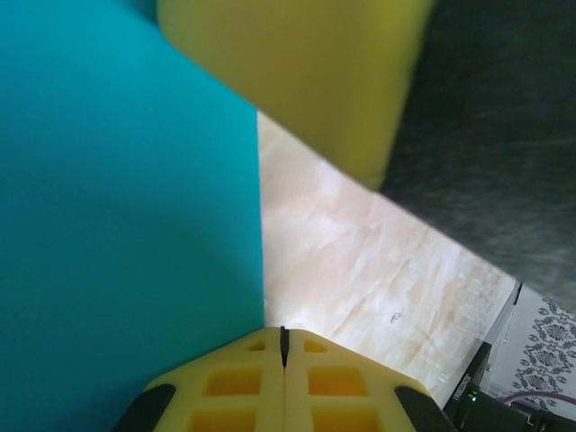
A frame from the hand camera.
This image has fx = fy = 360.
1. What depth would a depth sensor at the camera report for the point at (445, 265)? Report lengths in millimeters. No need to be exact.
about 211 mm
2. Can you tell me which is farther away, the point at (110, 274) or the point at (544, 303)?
the point at (544, 303)
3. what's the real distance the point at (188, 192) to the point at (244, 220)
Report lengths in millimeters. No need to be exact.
about 15 mm
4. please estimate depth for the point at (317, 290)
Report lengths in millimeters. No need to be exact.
about 110 mm
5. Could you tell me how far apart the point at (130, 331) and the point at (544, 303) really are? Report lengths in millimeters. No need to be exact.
about 725 mm
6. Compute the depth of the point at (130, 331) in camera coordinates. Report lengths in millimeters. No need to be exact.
about 62 mm
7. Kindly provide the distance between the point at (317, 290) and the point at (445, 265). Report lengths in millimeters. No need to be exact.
about 133 mm
